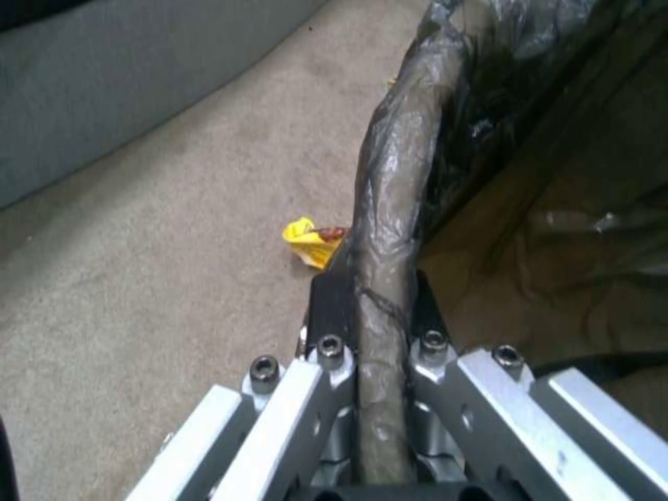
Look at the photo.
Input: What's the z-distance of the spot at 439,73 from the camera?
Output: 0.135 m
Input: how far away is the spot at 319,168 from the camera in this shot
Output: 0.607 m
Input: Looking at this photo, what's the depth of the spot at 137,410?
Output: 0.384 m
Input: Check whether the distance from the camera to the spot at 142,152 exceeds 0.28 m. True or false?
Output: True
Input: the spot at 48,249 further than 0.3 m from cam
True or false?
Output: True
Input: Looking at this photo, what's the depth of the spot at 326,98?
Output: 0.720 m
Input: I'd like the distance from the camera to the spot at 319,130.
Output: 0.663 m
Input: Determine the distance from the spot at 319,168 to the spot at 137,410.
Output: 0.389 m
